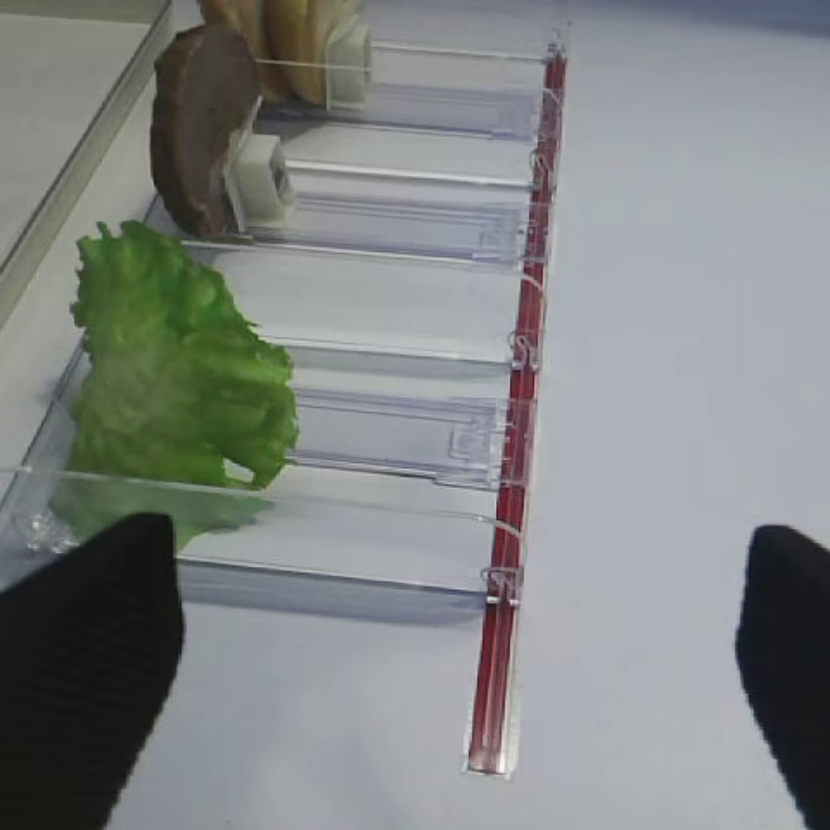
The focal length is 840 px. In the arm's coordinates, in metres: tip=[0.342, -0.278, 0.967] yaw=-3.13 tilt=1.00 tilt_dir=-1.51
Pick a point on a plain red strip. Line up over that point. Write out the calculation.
Plain red strip: pixel (512, 521)
Spot straight below the gripper: (508, 806)
Error right in the image ≈ 0.004 m
Error up in the image ≈ 0.100 m
Image right, in the arm's axes = (cos(yaw), sin(yaw)) = (cos(-3.13), sin(-3.13)) = (-1.000, -0.012)
Image up, in the arm's axes = (-sin(yaw), cos(yaw)) = (0.012, -1.000)
Move = error right × image right + error up × image up = 0.004 × (-1.000, -0.012) + 0.100 × (0.012, -1.000) = (-0.003, -0.100) m
New position = tip + move = (0.342, -0.278) + (-0.003, -0.100) = (0.339, -0.378) m
Distance to move = √((-0.003)² + (-0.100)²) = 0.100 m
Lined up before the move (within 0.02 m)? 0.100 ≥ 0.02, so no
